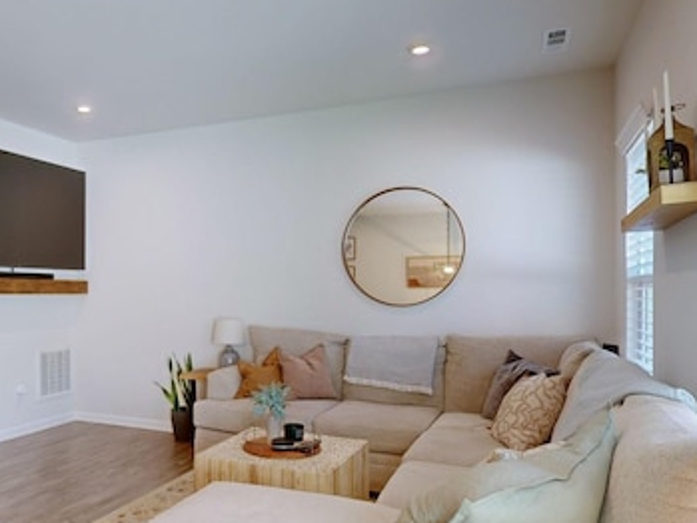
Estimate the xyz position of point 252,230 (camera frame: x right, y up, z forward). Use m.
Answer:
(-0.79, 0.25, 4.88)

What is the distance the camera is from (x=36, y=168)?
15.3 ft

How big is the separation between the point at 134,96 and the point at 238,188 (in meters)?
1.12

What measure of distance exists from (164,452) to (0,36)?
2933 millimetres

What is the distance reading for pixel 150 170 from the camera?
16.9 feet

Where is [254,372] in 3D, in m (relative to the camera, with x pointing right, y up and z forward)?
(-0.66, -0.78, 4.19)

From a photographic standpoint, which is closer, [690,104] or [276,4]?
[690,104]

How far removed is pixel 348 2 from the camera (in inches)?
120

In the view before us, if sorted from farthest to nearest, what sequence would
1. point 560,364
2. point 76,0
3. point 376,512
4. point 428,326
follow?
1. point 428,326
2. point 560,364
3. point 76,0
4. point 376,512

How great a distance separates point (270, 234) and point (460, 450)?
2453 millimetres

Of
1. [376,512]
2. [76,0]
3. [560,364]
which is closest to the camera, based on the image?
[376,512]

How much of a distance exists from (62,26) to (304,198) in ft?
7.25

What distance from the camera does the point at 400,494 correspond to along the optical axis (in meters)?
2.39

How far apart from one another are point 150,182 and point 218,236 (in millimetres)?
822

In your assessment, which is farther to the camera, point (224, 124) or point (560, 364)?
point (224, 124)

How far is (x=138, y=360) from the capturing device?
5.07 meters

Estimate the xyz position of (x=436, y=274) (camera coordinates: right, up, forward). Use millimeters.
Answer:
(586, -97, 4465)

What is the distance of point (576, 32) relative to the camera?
3.65 metres

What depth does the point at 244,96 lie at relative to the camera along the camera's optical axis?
4.33m

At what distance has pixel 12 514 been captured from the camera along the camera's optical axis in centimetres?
294

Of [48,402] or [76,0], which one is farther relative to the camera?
[48,402]

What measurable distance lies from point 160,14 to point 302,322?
2.50 m

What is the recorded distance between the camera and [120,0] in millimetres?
2808
